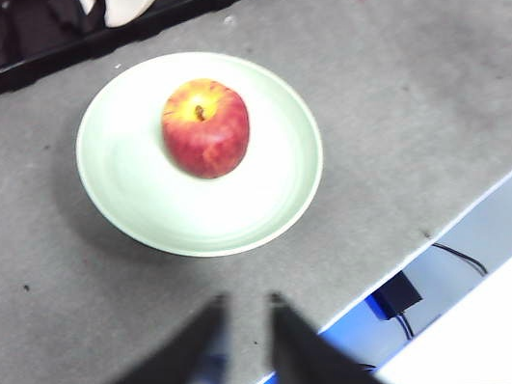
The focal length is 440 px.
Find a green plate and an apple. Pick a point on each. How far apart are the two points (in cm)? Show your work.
Green plate: pixel (177, 212), depth ≈ 35.3 cm
Apple: pixel (205, 120), depth ≈ 33.2 cm
Gap across the image ≈ 7.4 cm
Depth gap = 35.3 - 33.2 = 2.1 cm
Distance = √(gap across the image² + depth gap²) = √(7.4² + 2.1²) = 7.7 cm
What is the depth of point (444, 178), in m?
0.399
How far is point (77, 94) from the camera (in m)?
0.401
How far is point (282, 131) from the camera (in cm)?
39.1
